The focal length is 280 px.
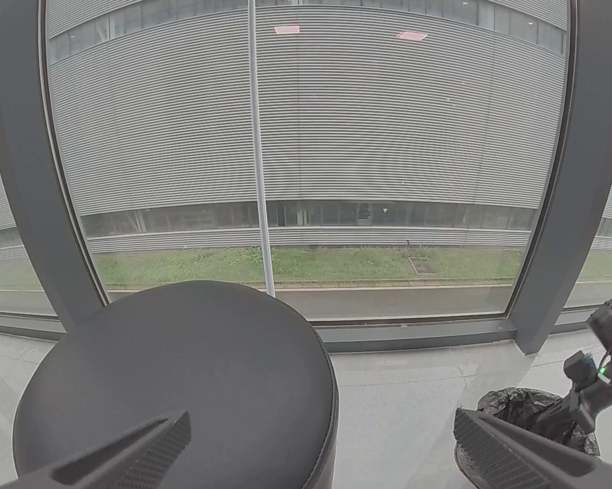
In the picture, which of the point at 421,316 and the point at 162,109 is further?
the point at 421,316

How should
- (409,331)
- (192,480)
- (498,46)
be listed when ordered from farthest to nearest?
(409,331) → (498,46) → (192,480)

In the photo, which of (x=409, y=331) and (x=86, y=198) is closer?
(x=86, y=198)

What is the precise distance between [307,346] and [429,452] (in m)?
0.522

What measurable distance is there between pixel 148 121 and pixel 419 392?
0.951 metres

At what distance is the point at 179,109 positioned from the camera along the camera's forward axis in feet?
1.892

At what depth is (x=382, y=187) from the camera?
66.4cm

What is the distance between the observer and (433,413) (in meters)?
0.573

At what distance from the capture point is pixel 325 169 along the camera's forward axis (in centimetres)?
64.6

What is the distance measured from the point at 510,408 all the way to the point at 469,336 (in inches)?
16.95

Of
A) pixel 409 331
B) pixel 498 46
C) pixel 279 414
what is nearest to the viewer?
pixel 279 414

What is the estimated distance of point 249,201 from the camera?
0.676m

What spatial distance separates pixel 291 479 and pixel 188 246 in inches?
26.51

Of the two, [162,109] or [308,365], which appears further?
[162,109]

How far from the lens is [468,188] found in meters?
0.660

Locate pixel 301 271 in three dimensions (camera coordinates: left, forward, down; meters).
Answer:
(0.013, 0.762, 0.073)

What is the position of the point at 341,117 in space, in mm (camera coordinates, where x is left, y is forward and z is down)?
(-76, 596, -283)

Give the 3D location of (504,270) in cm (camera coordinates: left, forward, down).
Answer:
(-62.9, 76.0, 6.8)

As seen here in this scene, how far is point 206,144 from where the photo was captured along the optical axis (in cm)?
61.3

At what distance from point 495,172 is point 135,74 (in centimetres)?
90.6

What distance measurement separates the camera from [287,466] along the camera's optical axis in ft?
0.469

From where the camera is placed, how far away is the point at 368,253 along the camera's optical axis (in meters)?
0.739

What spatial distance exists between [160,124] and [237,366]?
602mm
